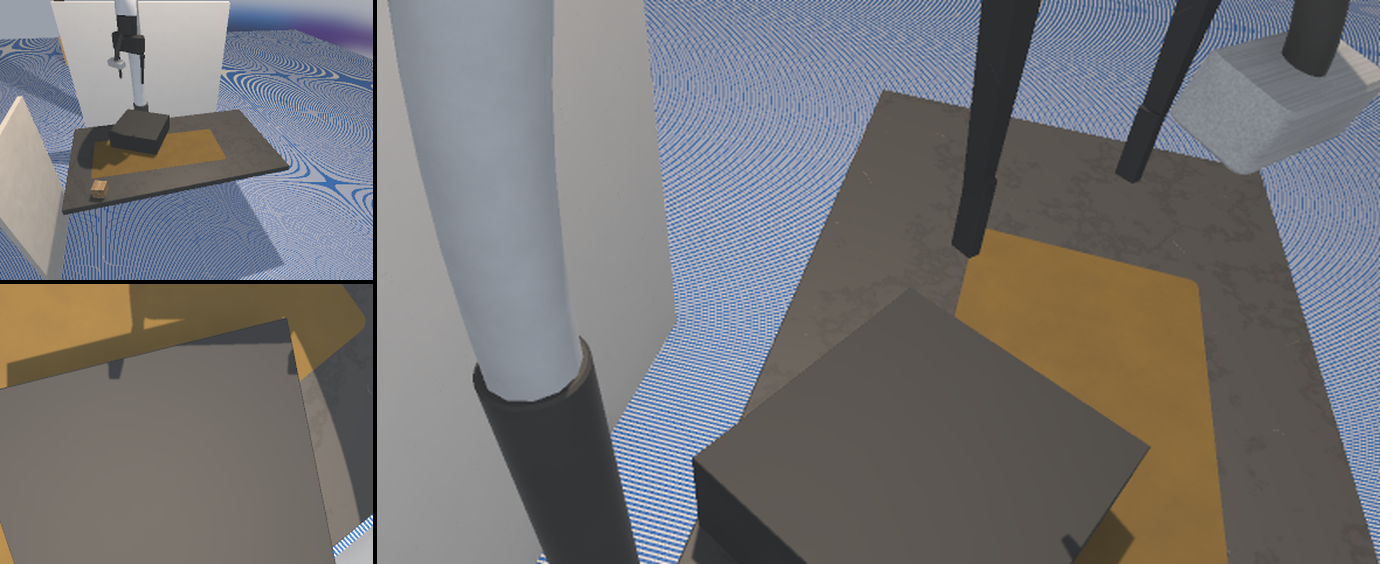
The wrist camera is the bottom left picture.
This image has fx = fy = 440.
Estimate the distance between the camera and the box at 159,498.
Around 31.6 cm.
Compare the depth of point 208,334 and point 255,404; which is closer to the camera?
Going with point 255,404.
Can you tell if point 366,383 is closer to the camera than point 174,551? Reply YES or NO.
NO.
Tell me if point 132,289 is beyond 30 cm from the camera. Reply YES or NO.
YES.
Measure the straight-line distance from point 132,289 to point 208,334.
The distance is about 7.5 cm.
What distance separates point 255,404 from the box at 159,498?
It comes to 9.5 cm.
